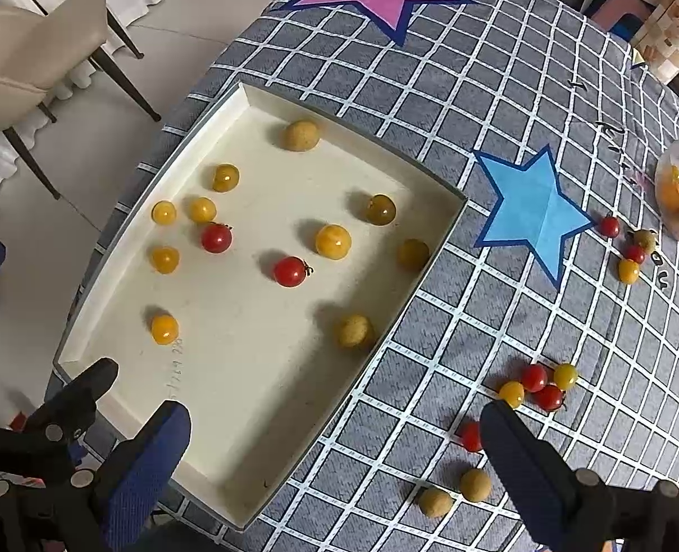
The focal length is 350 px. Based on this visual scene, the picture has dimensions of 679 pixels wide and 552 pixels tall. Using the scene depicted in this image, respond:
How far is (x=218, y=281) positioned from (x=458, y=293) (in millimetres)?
182

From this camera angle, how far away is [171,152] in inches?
10.81

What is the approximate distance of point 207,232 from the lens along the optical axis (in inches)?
9.39

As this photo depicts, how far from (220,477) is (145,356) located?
4.48 inches

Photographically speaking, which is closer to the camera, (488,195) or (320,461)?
(320,461)

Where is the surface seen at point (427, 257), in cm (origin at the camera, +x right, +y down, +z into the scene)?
(6.1, -1.3, 23.6)

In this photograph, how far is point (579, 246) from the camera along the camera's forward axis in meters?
0.255

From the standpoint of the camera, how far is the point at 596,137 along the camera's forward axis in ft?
0.897

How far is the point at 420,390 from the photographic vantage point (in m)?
0.237

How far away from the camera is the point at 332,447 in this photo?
23.2 cm

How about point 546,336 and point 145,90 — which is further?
point 145,90

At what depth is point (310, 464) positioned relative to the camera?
9.03 inches

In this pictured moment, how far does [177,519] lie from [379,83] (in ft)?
1.401

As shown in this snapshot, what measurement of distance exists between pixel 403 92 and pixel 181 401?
32.6 centimetres

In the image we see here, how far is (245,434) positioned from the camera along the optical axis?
0.231 metres

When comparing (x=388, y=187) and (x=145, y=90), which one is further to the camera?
(x=145, y=90)

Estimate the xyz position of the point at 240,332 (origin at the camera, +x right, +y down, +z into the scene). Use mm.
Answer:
(-72, 40, 244)
